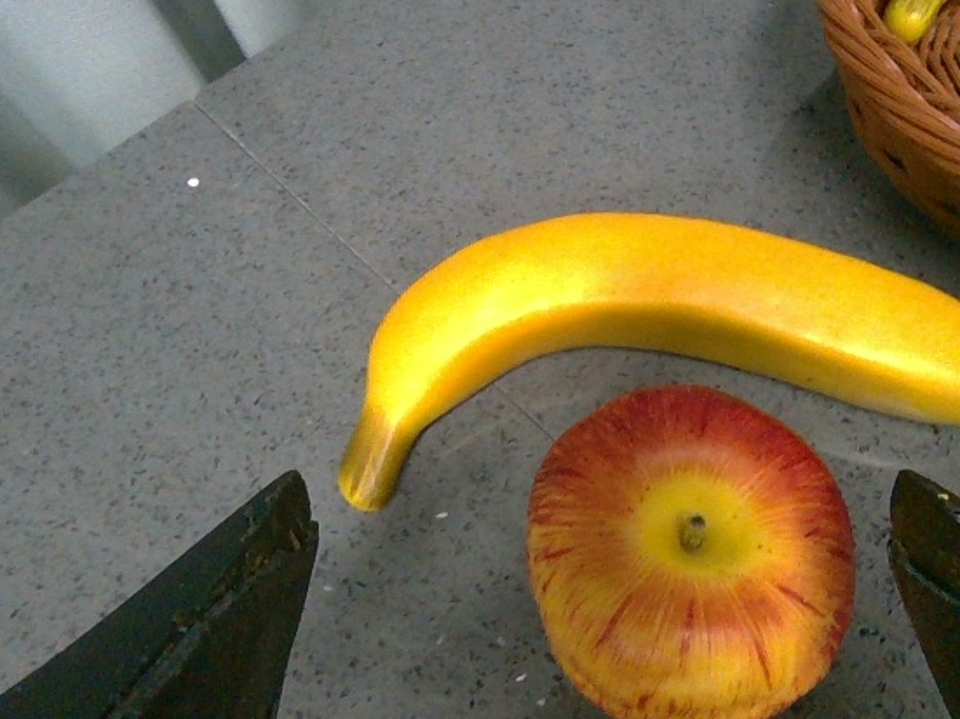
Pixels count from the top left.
Prompt: If this photo were rotated 180 degrees, would the banana at (x=743, y=298) end up right of centre?
Response: no

Prompt: Stitching this image onto the left end of a panorama, would the banana at (x=743, y=298) sit nearer the stitch line than the far edge?
Response: yes

